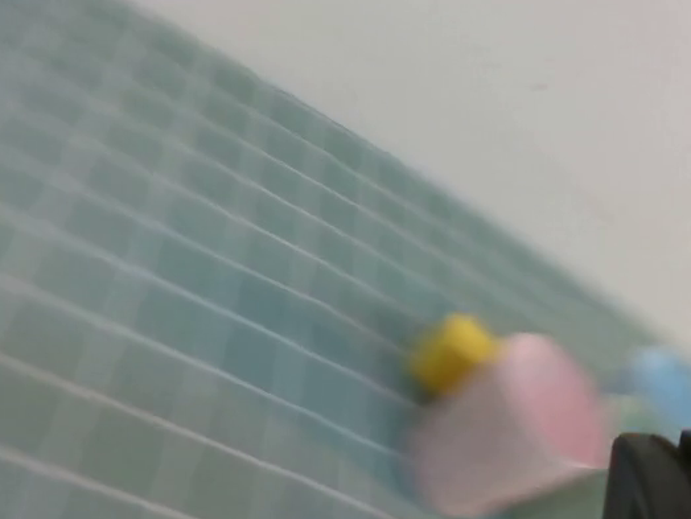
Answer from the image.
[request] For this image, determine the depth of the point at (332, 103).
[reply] 0.631 m
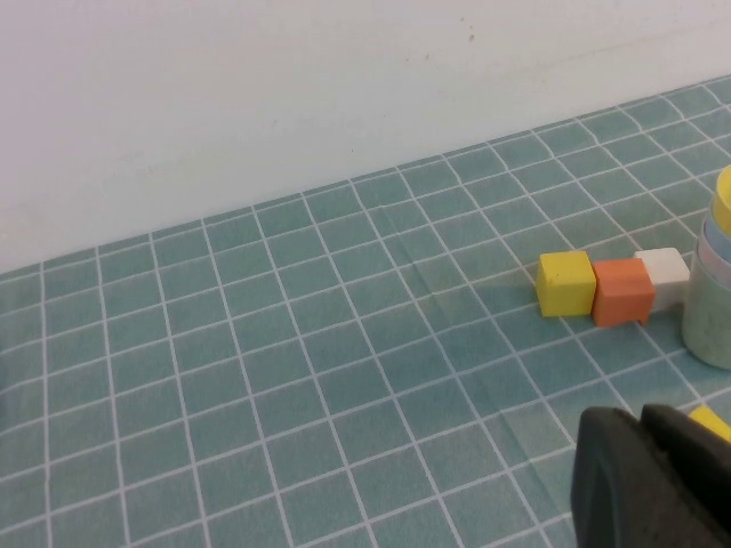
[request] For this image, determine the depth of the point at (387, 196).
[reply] 0.655 m
